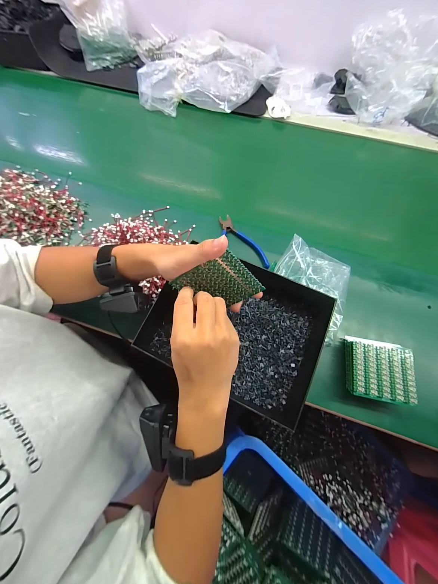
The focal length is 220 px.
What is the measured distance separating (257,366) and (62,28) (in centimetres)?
119.0

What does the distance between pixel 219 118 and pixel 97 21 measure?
0.50 meters

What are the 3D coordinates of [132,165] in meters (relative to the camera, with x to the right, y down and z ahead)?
(-0.285, -0.418, 0.715)

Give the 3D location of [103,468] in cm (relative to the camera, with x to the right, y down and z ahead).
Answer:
(-14.8, 22.6, 27.8)

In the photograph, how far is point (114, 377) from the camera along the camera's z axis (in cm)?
36.5

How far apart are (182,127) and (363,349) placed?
700mm

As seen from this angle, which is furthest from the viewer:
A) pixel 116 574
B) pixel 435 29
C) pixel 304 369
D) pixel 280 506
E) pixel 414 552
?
pixel 414 552

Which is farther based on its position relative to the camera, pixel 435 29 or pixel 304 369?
pixel 435 29

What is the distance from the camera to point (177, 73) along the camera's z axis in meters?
0.56

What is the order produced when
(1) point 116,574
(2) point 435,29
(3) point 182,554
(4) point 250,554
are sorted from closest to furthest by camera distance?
(1) point 116,574
(3) point 182,554
(4) point 250,554
(2) point 435,29

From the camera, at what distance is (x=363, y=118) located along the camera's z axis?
24.49 inches

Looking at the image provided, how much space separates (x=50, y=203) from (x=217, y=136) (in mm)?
469

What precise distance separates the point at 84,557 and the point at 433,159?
0.98m

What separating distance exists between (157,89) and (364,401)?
2.833 feet

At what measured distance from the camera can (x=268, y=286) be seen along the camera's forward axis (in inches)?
13.60

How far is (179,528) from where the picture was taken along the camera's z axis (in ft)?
0.82

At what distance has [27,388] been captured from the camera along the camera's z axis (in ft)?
0.71

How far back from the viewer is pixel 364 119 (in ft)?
2.05

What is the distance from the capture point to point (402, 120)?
0.64 m

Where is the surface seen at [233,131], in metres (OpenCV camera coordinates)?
(0.041, -0.467, 0.631)

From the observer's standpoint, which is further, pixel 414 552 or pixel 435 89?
pixel 414 552

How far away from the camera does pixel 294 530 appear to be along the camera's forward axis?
42.7cm
